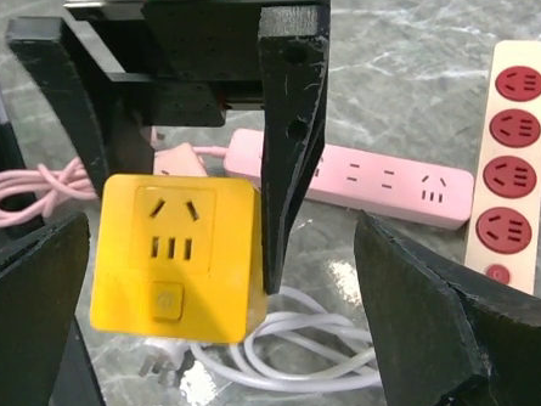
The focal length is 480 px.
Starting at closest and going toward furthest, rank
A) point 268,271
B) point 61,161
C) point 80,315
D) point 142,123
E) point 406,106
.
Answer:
point 268,271 < point 142,123 < point 80,315 < point 406,106 < point 61,161

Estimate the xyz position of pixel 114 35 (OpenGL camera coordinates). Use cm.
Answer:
(-6.3, 6.7, -18.3)

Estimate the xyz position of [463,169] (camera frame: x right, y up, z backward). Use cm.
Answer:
(16.6, 3.0, -42.2)

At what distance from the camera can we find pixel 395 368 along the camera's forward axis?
11.5cm

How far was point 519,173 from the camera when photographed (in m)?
0.379

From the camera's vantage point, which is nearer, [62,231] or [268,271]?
[62,231]

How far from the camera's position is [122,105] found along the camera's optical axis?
200 millimetres

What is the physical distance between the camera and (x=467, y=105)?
0.445m

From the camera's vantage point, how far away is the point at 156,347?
0.375 metres

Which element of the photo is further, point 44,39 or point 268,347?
point 268,347

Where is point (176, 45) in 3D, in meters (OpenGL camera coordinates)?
(-0.034, 0.057, -0.168)

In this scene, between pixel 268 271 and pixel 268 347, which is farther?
pixel 268 347

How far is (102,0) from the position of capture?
15.5 cm

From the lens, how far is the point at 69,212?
18.14 inches

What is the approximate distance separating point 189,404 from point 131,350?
6.5 cm

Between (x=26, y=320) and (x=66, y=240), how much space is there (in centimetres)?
2.8

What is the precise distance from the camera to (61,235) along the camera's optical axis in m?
0.125

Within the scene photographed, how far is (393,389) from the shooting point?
117 mm

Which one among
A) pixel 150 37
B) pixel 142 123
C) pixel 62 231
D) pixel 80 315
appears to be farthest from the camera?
pixel 80 315

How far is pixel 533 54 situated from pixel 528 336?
1.414 feet

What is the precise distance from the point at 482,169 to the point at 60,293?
0.350 m

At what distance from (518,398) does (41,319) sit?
0.327 feet

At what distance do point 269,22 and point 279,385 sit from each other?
0.914 feet
